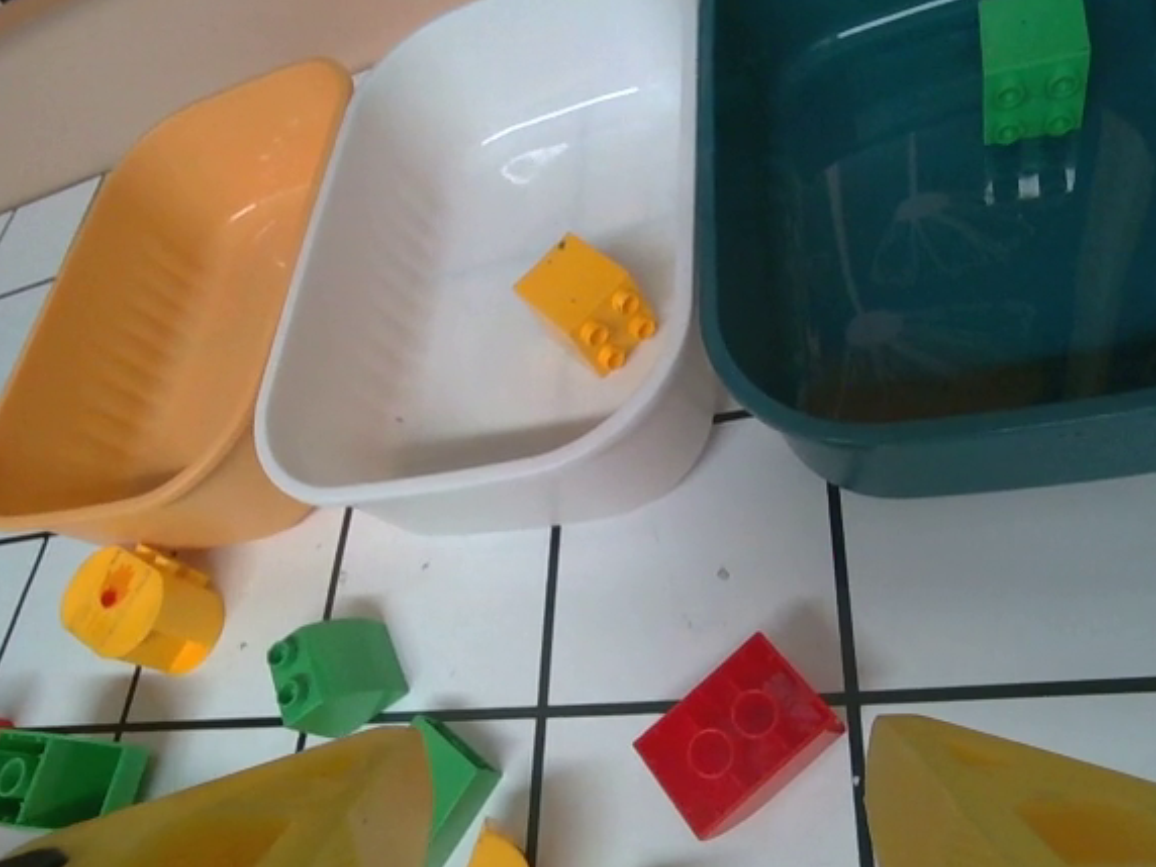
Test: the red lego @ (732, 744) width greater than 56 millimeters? no
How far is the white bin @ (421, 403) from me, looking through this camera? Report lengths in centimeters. About 34.2 centimeters from the camera.
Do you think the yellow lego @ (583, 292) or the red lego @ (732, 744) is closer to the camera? The red lego is nearer.
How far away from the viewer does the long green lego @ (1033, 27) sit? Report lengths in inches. 10.4 inches.
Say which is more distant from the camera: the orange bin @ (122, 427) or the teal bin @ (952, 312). That would be the orange bin.
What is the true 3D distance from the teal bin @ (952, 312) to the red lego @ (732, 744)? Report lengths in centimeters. My estimate is 15.8 centimeters.
